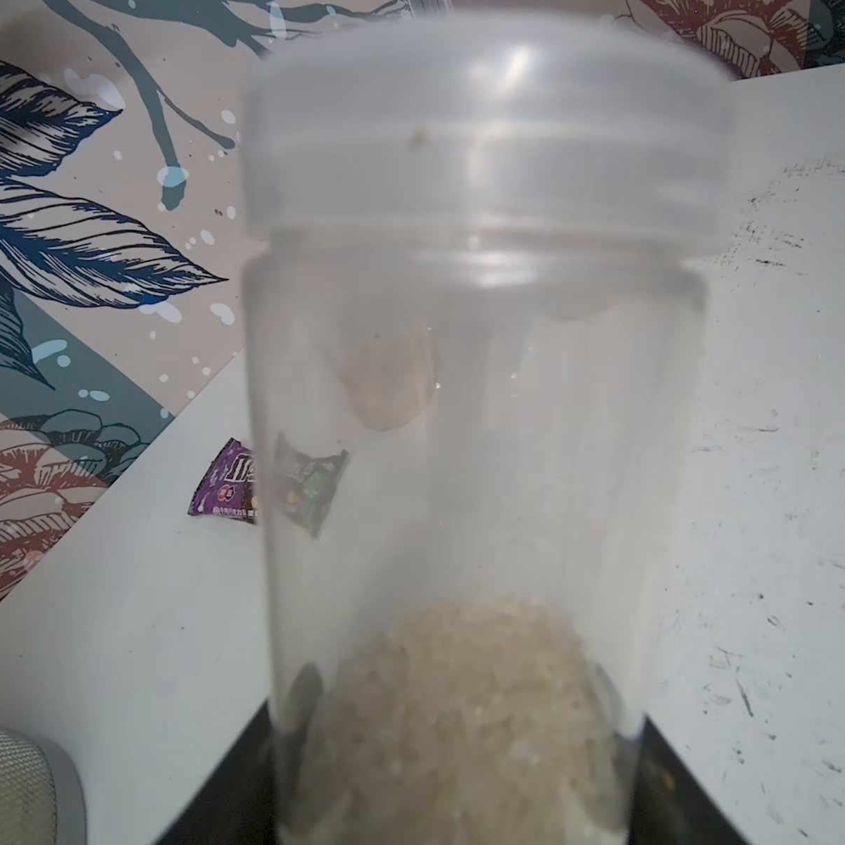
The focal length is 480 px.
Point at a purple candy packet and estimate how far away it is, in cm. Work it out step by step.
Position in the image: (226, 494)
Endpoints: (222, 515), (232, 439)
Size in the image = √((232 − 222)² + (515 − 439)²) = 77 px
Real size ≈ 6.1 cm
Depth = focal length × real size ÷ size in the image = 480 × 6.1 ÷ 77 = 38.0 cm
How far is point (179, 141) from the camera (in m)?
0.48
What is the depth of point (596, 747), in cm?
7.2
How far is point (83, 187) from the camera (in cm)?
43.0
